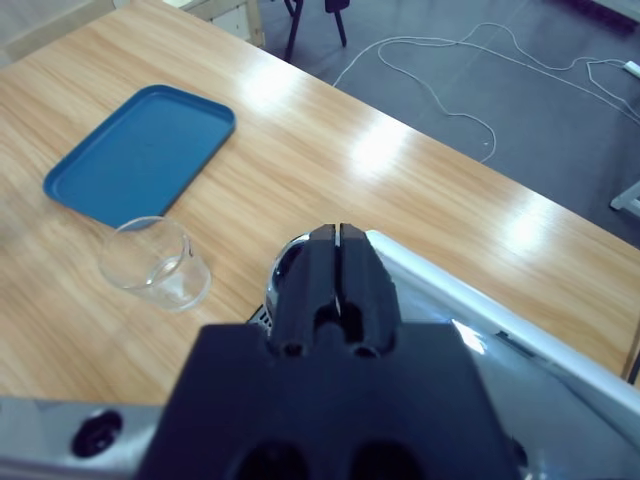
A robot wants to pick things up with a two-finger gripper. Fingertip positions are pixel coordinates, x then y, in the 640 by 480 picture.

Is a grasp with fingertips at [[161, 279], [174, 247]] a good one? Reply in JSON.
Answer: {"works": false, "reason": "too_narrow"}

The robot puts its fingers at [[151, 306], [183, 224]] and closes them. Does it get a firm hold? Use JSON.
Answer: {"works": true}

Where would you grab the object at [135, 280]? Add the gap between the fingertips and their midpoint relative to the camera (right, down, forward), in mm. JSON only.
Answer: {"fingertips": [[112, 294], [192, 230]], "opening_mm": 90, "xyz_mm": [-166, 6, 283]}

